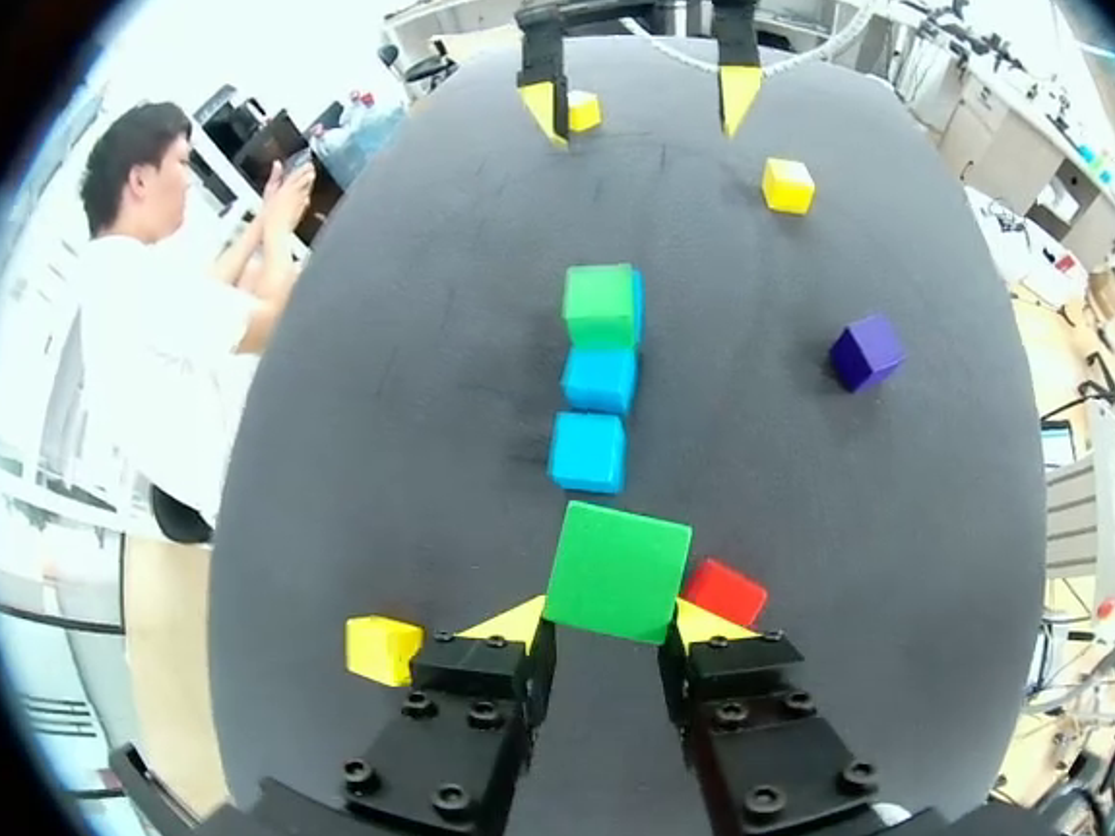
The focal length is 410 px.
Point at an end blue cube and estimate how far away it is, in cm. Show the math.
Location: (590, 439)
Endpoints: (585, 488), (589, 413)
Apparent span = √((589 − 585)² + (488 − 413)²) = 75 px
Actual span ≈ 3.5 cm
Depth = focal length × actual span / apparent span = 410 × 3.5 / 75 = 19.1 cm
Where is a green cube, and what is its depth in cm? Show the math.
Location: (619, 563)
Endpoints: (554, 558), (679, 587)
Apparent span = √((679 − 554)² + (587 − 558)²) = 128 px
Actual span ≈ 3.0 cm
Depth = focal length × actual span / apparent span = 410 × 3.0 / 128 = 9.6 cm
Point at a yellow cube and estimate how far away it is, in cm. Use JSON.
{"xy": [788, 185], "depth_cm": 22.7}
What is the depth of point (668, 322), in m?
0.235
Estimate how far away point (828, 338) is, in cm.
22.2
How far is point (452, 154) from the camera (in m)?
0.317
